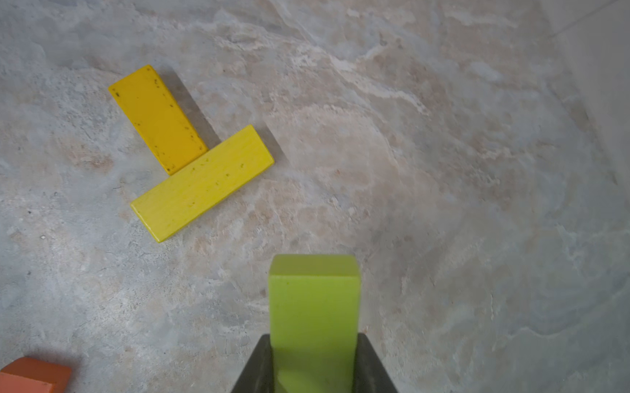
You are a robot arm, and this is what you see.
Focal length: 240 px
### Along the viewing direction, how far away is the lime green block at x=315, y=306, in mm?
About 79 millimeters.

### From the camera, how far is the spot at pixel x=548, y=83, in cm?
The spot at pixel x=548, y=83 sits about 26.2 centimeters away.

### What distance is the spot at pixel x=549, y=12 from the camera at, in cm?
Depth: 25.4 centimeters.

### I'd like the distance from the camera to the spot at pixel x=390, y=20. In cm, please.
I'd say 21.8 centimeters.

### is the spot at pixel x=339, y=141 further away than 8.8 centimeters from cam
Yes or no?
Yes.

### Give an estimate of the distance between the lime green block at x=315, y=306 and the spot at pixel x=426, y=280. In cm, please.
It comes to 17.5 centimeters.

